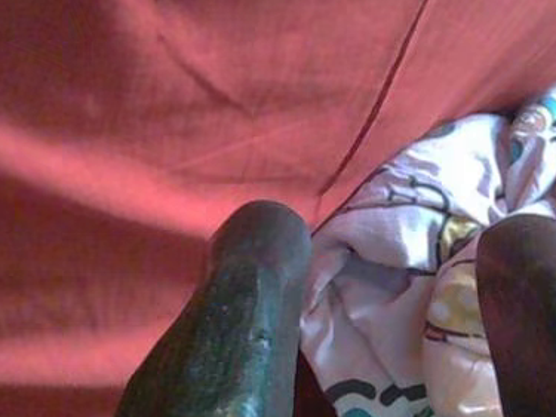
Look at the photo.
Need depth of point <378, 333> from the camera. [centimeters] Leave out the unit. 39.0
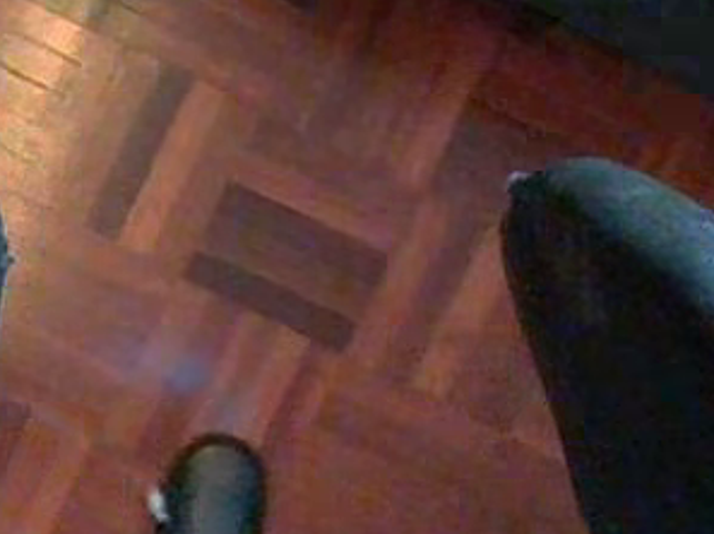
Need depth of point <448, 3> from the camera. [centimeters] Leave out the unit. 69.0
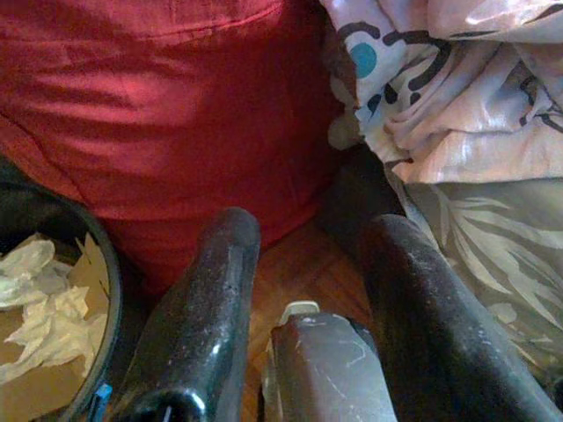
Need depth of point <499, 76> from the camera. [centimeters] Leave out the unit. 24.6
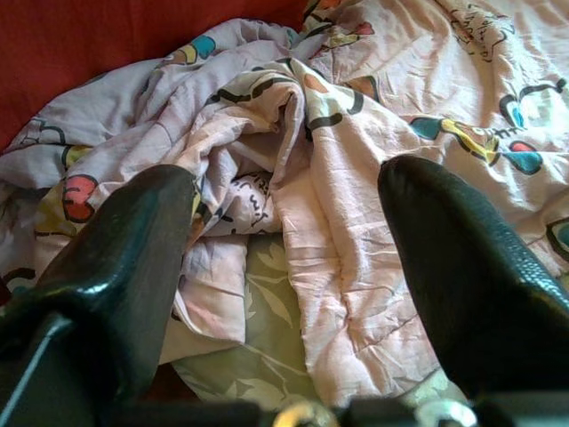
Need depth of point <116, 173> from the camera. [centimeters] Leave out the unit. 30.7
